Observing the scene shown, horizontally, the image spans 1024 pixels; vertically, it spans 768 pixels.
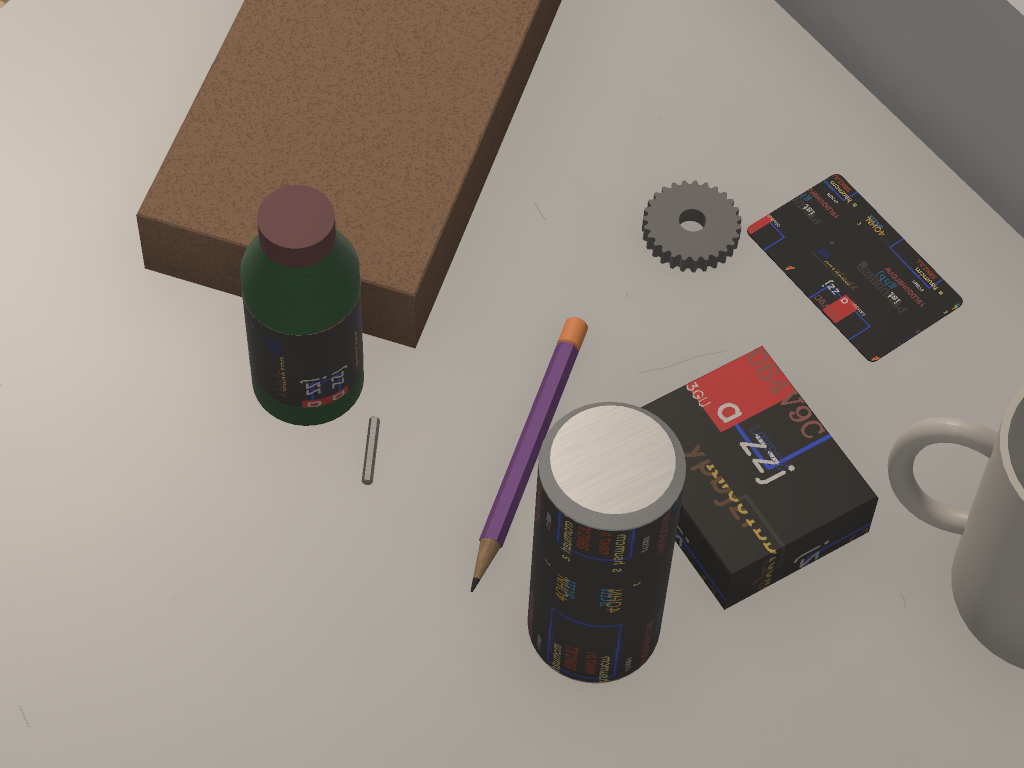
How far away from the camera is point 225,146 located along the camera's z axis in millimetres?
1129

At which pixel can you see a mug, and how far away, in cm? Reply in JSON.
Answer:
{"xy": [982, 528], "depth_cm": 101.6}

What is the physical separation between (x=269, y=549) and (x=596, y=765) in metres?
0.161

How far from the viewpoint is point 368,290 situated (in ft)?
3.606

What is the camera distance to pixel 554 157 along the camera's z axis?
46.52 inches

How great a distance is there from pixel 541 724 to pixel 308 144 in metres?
0.273

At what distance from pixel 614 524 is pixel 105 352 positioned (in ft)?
0.943

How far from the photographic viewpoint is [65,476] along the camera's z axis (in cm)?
108.9

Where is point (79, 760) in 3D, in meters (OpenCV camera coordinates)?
(-0.167, 0.146, 1.023)

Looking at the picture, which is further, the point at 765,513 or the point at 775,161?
the point at 775,161

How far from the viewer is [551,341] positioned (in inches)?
44.49

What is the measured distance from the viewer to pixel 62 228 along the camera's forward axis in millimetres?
1154

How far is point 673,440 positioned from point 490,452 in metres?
0.164

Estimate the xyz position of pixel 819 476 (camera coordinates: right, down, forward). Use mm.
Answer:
(124, 37, 1064)

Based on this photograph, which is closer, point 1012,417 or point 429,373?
point 1012,417

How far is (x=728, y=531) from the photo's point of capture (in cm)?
104.9

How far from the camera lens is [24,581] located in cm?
106.3

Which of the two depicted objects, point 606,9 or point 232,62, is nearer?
point 232,62
